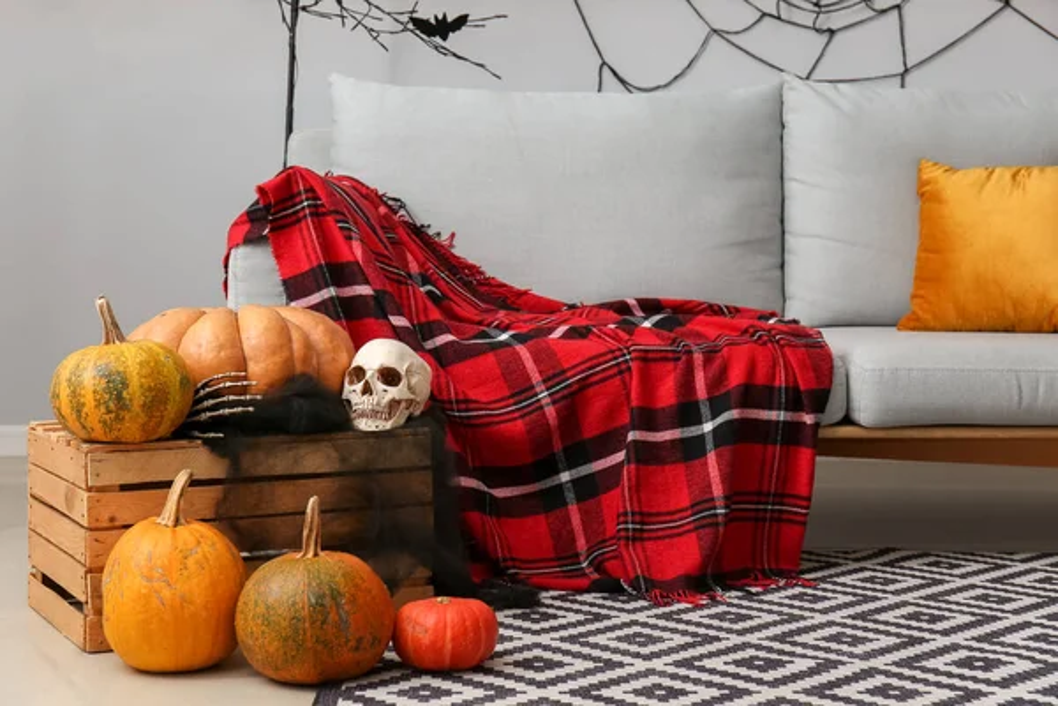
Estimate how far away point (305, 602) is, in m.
1.839
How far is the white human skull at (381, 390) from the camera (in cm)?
220.7
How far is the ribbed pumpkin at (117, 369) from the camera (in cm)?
201.2
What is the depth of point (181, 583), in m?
1.892
